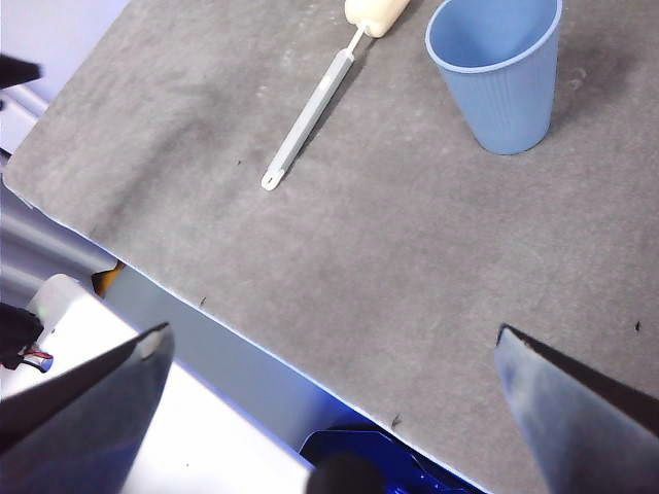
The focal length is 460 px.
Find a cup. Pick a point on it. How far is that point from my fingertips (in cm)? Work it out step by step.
Where the fingertips would meet: pixel (337, 335), depth ≈ 13.4 cm
Cup: pixel (492, 48), depth ≈ 33.9 cm
Forward = object depth - fingertip depth = 33.9 - 13.4 = 20.5 cm
Right of the fingertips ≈ 11.3 cm
Down from the fingertips ≈ -16.9 cm
Straight-line distance = √(forward² + right² + down²) = √(20.5² + 11.3² + (-16.9)²) = 28.9 cm
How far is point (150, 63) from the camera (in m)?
0.682
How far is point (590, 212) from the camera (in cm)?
31.9
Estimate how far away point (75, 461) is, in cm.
8.8
